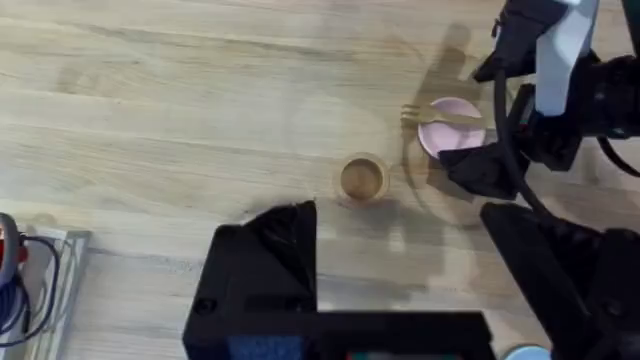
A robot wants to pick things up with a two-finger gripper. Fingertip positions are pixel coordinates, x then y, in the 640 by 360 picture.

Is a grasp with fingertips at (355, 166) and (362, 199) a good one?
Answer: No

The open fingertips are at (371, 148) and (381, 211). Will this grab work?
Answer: Yes

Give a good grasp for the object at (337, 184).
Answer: [[332, 159], [384, 206]]

